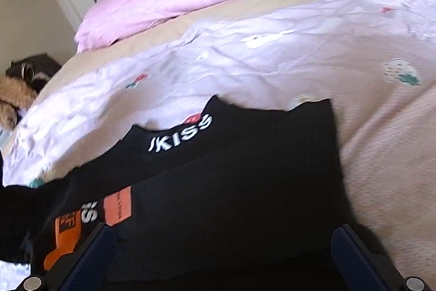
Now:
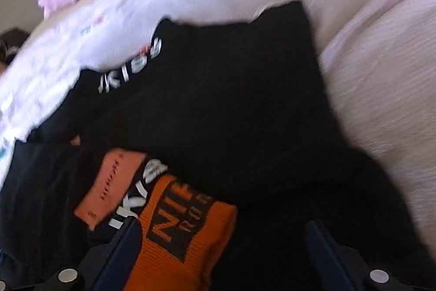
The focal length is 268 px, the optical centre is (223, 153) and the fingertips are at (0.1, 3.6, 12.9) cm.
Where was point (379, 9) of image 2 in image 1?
[392, 109]
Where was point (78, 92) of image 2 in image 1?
[128, 146]
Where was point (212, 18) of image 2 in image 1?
[253, 100]
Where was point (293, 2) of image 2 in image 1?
[324, 100]
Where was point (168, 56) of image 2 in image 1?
[215, 132]
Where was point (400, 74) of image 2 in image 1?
[400, 166]
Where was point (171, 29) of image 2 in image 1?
[220, 107]
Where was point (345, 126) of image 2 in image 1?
[354, 208]
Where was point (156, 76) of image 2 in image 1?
[205, 148]
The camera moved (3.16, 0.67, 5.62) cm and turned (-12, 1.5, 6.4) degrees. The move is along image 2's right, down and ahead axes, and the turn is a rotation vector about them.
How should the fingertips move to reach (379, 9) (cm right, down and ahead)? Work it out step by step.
In image 1: (392, 109)
Lens distortion: too large to triangulate
Depth by eye ≈ 17.5 cm
Right of the camera ≈ 13.3 cm
Down from the camera ≈ -12.2 cm
Offset = (right, down, depth) - fingertips = (13.3, -12.2, 17.5) - (0.1, 3.6, 12.9) = (13.2, -15.8, 4.6) cm
Would the fingertips close on that exact spot? no
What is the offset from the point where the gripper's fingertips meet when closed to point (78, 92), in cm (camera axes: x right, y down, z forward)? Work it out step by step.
In image 1: (128, 146)
Lens distortion: too large to triangulate
Depth by eye ≈ 29.3 cm
Right of the camera ≈ -18.1 cm
Down from the camera ≈ -7.5 cm
Offset = (right, down, depth) - fingertips = (-18.1, -7.5, 29.3) - (0.1, 3.6, 12.9) = (-18.2, -11.1, 16.4) cm
Would the fingertips close on that exact spot? no
